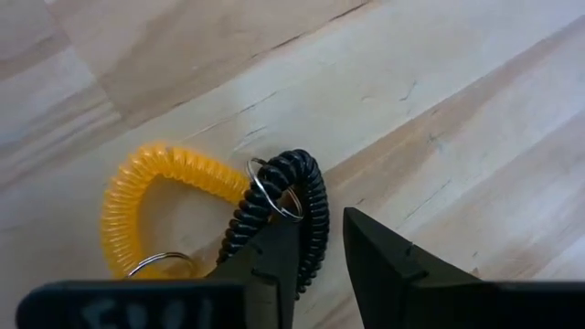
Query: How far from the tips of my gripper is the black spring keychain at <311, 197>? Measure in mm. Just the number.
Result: 16
